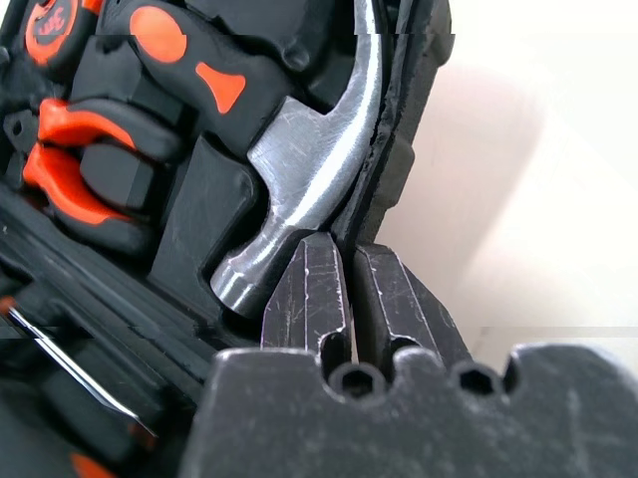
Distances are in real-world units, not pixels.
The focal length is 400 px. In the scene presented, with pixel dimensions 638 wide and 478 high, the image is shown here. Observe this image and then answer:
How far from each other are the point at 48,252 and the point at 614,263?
180 mm

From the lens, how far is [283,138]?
9.3 centimetres

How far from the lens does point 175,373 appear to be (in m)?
0.095

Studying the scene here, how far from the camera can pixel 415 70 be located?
8.1 centimetres

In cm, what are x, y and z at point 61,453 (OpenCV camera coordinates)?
(-5.9, 5.1, 9.0)

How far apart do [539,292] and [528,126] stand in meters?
0.069

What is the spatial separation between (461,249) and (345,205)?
7.2cm

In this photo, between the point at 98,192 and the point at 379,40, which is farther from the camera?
the point at 98,192

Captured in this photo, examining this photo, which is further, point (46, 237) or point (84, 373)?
point (46, 237)

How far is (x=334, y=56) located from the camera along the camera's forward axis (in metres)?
0.093

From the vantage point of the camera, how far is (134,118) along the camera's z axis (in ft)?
0.356

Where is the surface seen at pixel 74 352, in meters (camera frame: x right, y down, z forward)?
(-0.065, 0.032, 0.105)

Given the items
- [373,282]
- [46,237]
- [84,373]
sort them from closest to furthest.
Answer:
1. [373,282]
2. [84,373]
3. [46,237]

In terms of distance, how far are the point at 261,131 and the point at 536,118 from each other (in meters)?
0.122

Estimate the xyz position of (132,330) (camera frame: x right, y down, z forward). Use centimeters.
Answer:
(-4.8, 2.5, 10.2)

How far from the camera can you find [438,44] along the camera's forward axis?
0.084m

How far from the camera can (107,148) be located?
0.383 feet

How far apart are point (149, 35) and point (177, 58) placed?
1.5 cm

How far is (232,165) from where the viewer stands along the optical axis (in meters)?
0.098

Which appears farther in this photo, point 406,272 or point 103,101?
point 103,101

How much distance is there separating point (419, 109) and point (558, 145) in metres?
0.095

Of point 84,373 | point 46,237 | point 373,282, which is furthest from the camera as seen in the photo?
point 46,237

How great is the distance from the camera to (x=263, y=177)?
0.095 m
